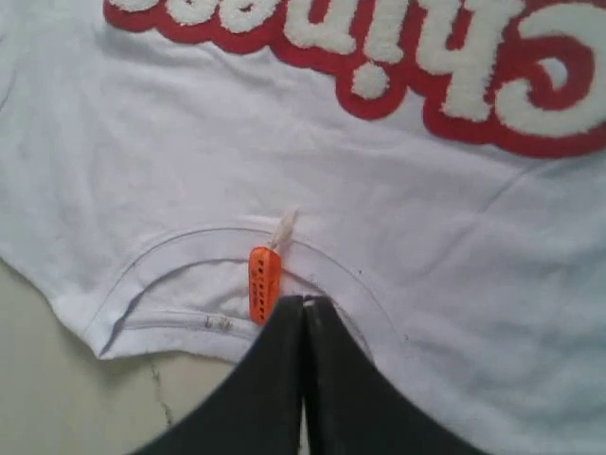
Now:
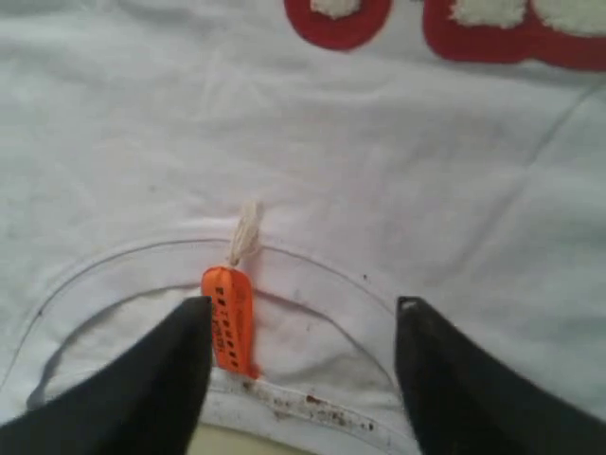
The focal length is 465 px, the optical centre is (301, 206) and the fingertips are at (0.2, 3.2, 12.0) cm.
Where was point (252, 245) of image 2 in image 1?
[287, 238]
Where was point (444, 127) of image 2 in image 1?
[428, 179]
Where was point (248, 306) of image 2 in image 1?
[277, 278]
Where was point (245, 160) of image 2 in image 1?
[292, 181]
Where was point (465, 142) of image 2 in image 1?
[441, 191]
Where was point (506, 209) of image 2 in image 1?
[461, 240]
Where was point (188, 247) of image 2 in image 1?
[244, 234]
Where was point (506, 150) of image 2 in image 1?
[467, 201]
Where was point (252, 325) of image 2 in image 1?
[277, 292]
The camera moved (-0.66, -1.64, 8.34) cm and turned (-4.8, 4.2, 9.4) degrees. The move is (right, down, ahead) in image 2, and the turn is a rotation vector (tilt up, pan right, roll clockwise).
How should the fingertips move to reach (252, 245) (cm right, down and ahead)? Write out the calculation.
In image 1: (287, 238)
Lens distortion: small
Without the rotation = (287, 238) rotated by (4.8, -4.2, -9.4) degrees = (255, 204)
Disparity in y = 204 - 245 = -41 px
Pixels from centre = 204 - 206 = -2 px
Depth = (focal length × move down - pixels from centre × move ahead) / disparity = (465 × (-1.64) - (-2) × 8.34) / (-41) = (-762.6 - (-16.68)) / (-41) = -745.92 / (-41) = 18.2 cm
Right of the camera = (x - centre x) × depth / focal length = (252 - 301) × 18.2 / 465 = -1.9 cm
Down from the camera = (y - centre y) × depth / focal length = (245 - 206) × 18.2 / 465 = 1.5 cm
Offset = (right, down, depth) - fingertips = (-1.9, 1.5, 18.2) - (0.2, 3.2, 12.0) = (-2.1, -1.7, 6.2) cm
Is that point where the fingertips would close? no
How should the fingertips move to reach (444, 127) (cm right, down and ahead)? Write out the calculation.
In image 1: (428, 179)
Lens distortion: small
Without the rotation = (428, 179) rotated by (4.8, -4.2, -9.4) degrees = (384, 123)
Disparity in x = 384 - 444 = -60 px
Pixels from centre = 384 - 301 = 83 px
Depth = (focal length × move right - pixels from centre × move ahead) / disparity = (465 × (-0.66) - 83 × 8.34) / (-60) = (-306.9 - 692.22) / (-60) = -999.12 / (-60) = 16.7 cm
Right of the camera = (x - centre x) × depth / focal length = (444 - 301) × 16.7 / 465 = 5.1 cm
Down from the camera = (y - centre y) × depth / focal length = (127 - 206) × 16.7 / 465 = -2.8 cm
Offset = (right, down, depth) - fingertips = (5.1, -2.8, 16.7) - (0.2, 3.2, 12.0) = (4.9, -6.0, 4.7) cm
Is that point where the fingertips would close? no
